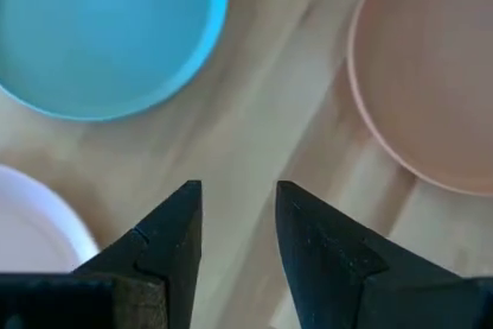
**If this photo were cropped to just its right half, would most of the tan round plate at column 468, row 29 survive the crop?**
Yes

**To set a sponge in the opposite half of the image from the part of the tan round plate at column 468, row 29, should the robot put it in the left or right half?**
Left

